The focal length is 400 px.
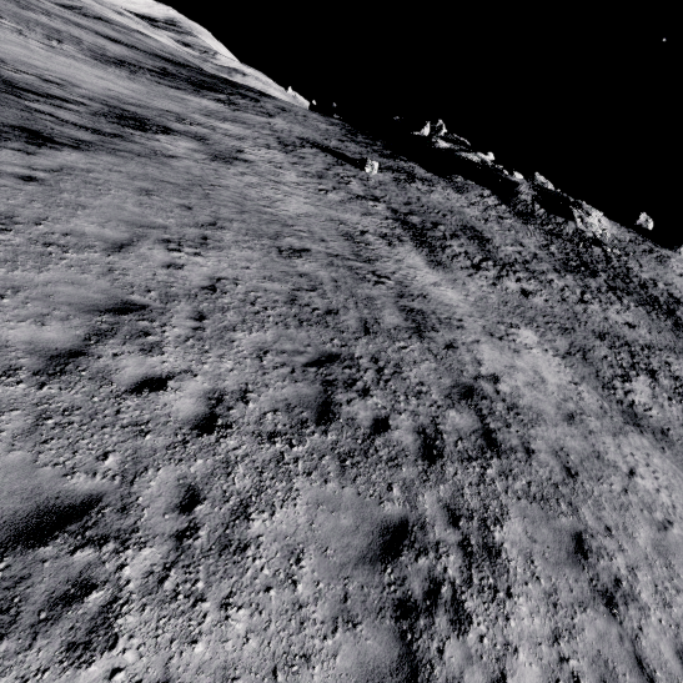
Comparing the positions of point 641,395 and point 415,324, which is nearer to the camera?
point 415,324

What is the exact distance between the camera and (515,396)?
1175cm

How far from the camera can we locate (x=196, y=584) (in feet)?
12.8

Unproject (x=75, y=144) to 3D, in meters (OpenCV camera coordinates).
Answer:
(-8.52, -6.31, 12.55)

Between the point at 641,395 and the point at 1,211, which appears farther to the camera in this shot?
the point at 641,395

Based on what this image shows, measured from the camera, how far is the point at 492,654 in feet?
15.8

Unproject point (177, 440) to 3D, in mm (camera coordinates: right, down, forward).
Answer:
(-2194, 1320, 5227)

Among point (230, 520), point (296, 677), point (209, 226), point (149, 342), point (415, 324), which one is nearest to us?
point (296, 677)

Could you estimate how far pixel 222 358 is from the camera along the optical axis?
23.3 ft

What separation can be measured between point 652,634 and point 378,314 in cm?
871

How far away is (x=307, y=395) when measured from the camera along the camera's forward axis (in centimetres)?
741

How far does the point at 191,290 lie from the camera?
336 inches

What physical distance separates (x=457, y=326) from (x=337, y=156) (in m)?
26.8

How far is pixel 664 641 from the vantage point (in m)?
6.45

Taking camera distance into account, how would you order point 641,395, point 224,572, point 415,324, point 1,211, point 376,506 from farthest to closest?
point 641,395
point 415,324
point 1,211
point 376,506
point 224,572

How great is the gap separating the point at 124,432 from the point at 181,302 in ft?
11.9

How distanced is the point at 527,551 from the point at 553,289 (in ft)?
74.9

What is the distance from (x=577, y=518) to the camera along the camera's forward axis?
26.4ft

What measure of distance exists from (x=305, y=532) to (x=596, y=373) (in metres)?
16.8

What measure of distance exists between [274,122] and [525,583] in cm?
4129

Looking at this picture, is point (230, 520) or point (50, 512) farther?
point (230, 520)

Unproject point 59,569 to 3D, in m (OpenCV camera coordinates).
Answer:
(-2.53, 2.05, 3.43)

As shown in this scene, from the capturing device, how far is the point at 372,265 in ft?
52.9
